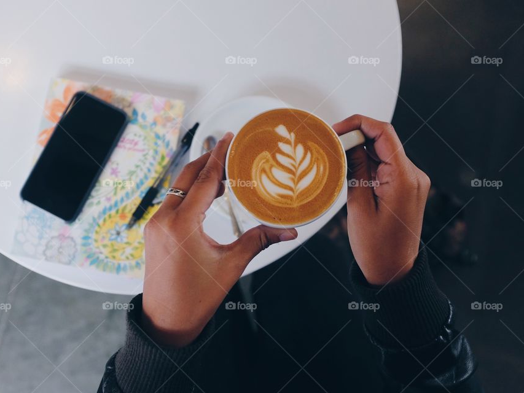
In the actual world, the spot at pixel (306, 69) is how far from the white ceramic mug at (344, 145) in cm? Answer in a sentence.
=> The 3D distance between the spot at pixel (306, 69) and the white ceramic mug at (344, 145) comes to 10.8 cm.
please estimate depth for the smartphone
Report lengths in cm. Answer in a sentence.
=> Seen from the camera, the smartphone lies at a depth of 50.7 cm.
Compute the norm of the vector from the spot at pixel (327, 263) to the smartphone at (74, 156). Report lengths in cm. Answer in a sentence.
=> The spot at pixel (327, 263) and the smartphone at (74, 156) sit about 37.0 cm from each other.
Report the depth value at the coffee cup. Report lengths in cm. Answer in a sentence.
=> Seen from the camera, the coffee cup lies at a depth of 44.7 cm.
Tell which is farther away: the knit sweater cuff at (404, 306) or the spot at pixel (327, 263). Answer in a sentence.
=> Between the knit sweater cuff at (404, 306) and the spot at pixel (327, 263), the object deeper in the scene is the spot at pixel (327, 263).
